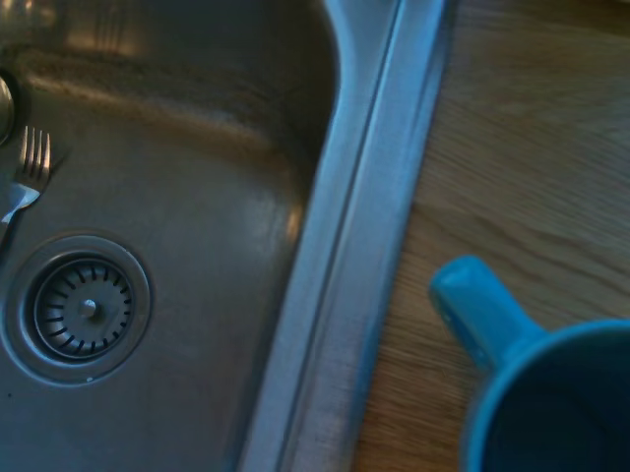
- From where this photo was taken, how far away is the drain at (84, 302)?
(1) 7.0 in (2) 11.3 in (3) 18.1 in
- 3
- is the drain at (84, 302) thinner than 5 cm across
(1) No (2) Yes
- 1
